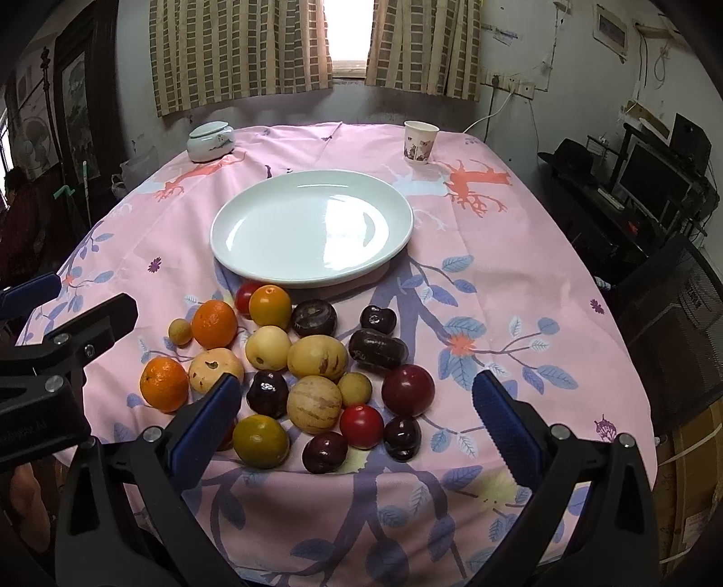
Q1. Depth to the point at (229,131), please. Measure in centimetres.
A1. 57.1 centimetres

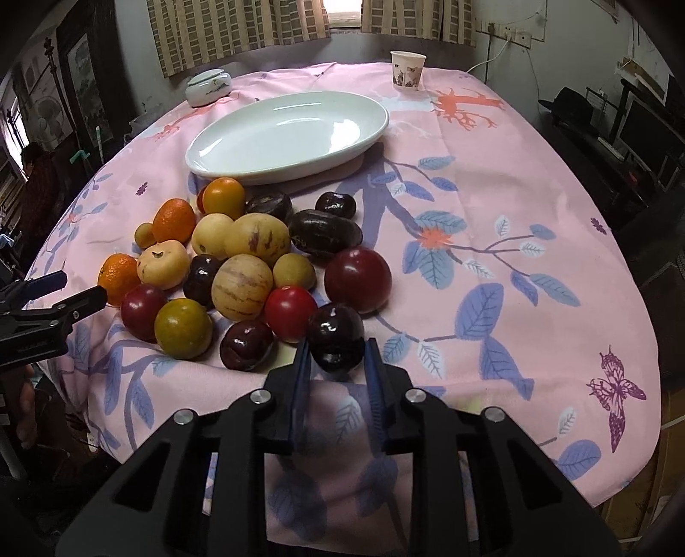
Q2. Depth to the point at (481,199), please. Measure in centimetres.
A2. 21.2 centimetres

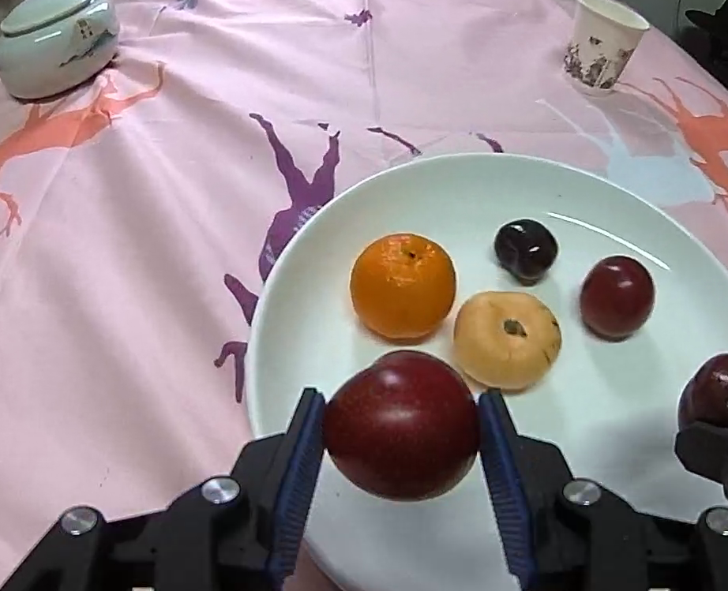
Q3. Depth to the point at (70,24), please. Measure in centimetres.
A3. 33.0 centimetres

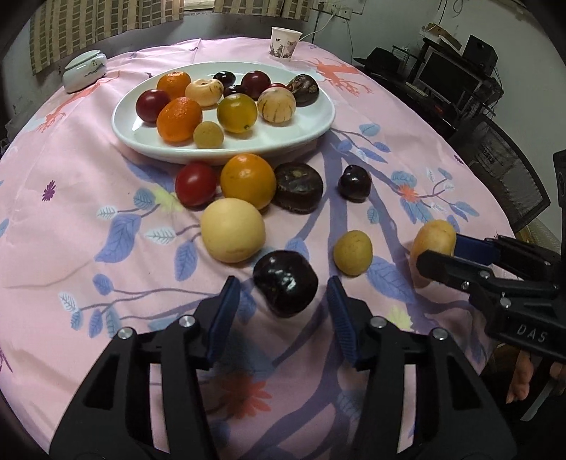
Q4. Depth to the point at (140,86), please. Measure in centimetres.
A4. 19.6 centimetres

